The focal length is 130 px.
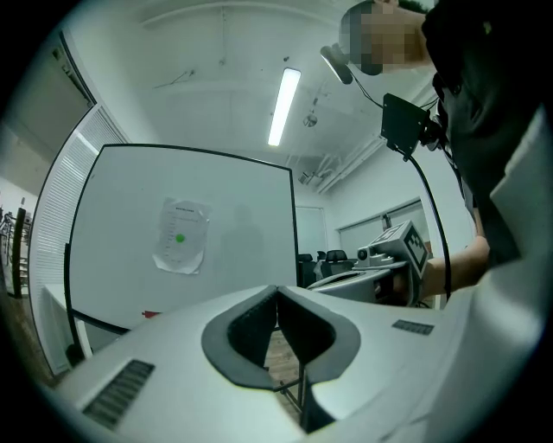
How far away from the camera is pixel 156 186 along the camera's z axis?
16.60 inches

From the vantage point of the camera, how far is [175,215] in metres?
0.436

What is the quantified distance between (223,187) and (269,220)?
0.837 ft

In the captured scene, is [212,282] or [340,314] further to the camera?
[212,282]

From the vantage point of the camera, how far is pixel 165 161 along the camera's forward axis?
45.4 cm

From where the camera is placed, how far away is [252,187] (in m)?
0.605

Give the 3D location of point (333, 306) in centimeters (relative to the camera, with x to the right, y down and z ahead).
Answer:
(3.3, 4.9, 6.5)

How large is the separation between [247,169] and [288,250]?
0.447 meters

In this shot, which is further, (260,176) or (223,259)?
(260,176)

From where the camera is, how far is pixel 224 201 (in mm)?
533

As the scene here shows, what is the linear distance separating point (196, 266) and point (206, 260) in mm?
45

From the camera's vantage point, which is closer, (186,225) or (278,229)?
(186,225)

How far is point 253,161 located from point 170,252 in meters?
0.567

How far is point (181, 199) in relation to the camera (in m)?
0.457

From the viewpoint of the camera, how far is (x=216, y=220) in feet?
1.645

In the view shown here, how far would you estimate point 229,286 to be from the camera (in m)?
0.461

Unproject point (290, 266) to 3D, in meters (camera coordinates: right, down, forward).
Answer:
(0.067, 0.204, 0.587)
